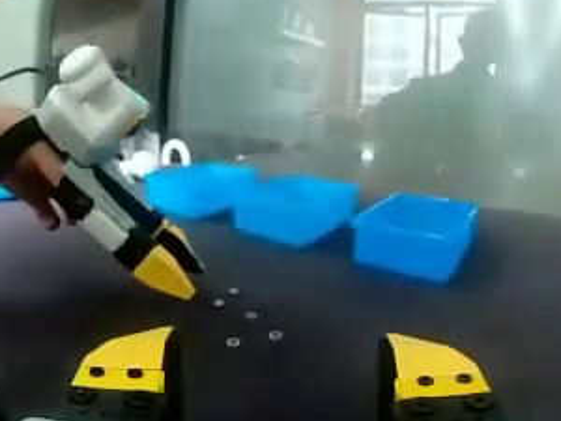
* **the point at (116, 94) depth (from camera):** 26.2 cm
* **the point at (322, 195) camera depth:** 60.7 cm
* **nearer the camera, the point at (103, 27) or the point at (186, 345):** The point at (186, 345)
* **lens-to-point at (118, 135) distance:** 27.5 cm
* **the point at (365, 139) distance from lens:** 76.6 cm
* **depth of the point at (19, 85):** 144.9 cm
